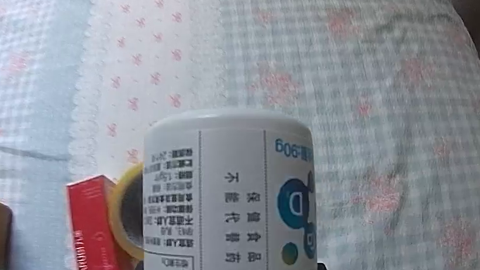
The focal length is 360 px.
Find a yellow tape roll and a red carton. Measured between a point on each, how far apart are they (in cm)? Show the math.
Yellow tape roll: pixel (125, 204), depth ≈ 30.9 cm
Red carton: pixel (103, 262), depth ≈ 29.5 cm
Offset in the image plane ≈ 5.4 cm
Depth offset = 30.9 - 29.5 = 1.4 cm
Total distance = sqrt(offset in the image plane^2 + depth offset^2) = sqrt(5.4^2 + 1.4^2) = 5.6 cm
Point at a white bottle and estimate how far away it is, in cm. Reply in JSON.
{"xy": [229, 189], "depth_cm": 7.8}
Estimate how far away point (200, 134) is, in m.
0.080
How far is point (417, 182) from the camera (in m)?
0.317
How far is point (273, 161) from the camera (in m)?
0.081
